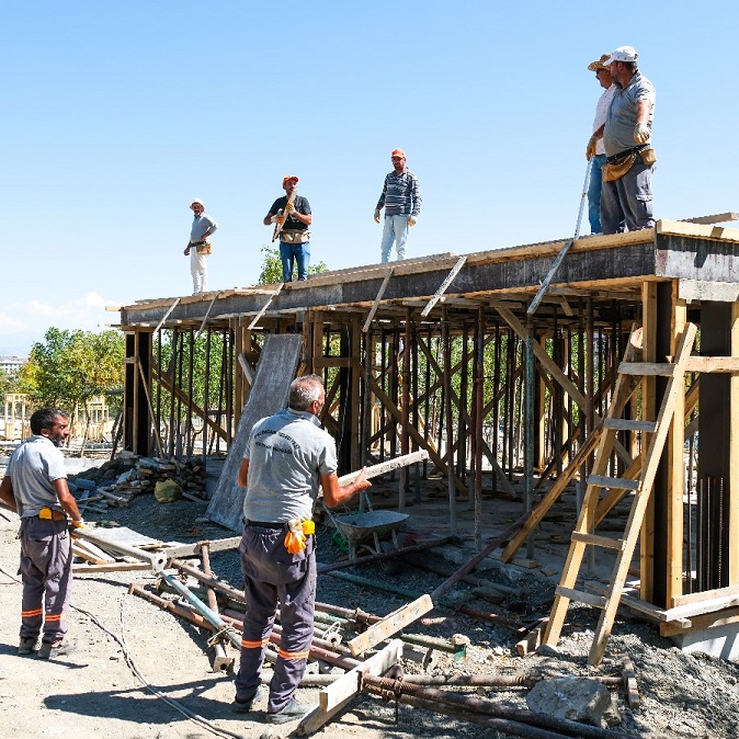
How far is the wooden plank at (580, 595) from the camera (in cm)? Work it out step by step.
Edges: (555, 590), (606, 602)
Physical size ≈ 38.1 cm
Size in the image = √((606 − 555)² + (602 − 590)²) = 52 px
Focal length ≈ 930 px
Depth = focal length × physical size / size in the image = 930 × 38.1 / 52 = 681.4 cm
